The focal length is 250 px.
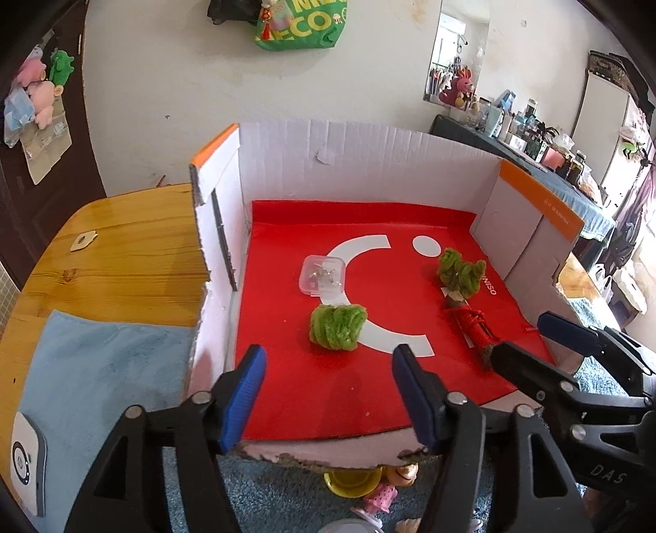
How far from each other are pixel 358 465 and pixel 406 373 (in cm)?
4.4

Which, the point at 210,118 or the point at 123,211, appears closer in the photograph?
the point at 123,211

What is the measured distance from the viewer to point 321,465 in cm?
8.2

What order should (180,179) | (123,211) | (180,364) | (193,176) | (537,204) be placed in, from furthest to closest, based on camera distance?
(180,179), (123,211), (537,204), (180,364), (193,176)

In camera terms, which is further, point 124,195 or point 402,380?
point 124,195

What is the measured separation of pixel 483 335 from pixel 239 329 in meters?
0.176

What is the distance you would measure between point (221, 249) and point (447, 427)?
0.165 meters

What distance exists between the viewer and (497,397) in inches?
5.35

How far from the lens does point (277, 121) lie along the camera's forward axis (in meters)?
0.177

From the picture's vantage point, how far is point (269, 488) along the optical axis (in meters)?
0.101

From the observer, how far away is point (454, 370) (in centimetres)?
15.5

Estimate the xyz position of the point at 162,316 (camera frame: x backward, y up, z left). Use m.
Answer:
(-0.172, -0.026, 0.136)

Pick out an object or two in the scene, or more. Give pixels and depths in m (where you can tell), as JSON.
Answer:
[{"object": "red mat", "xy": [410, 294], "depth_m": 0.203}, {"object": "green fuzzy ball", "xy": [338, 327], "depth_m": 0.147}, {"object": "small clear plastic case", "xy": [322, 274]}, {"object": "red-wrapped stick", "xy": [474, 328], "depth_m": 0.165}, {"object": "white cardboard box", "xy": [369, 151], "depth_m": 0.209}]

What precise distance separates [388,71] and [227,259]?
1197 millimetres

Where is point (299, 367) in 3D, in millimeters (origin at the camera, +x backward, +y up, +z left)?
(-151, -52, 19)

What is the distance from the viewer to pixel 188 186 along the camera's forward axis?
1.043 feet

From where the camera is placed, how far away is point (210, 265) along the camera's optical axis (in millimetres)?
138

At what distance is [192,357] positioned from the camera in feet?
0.331
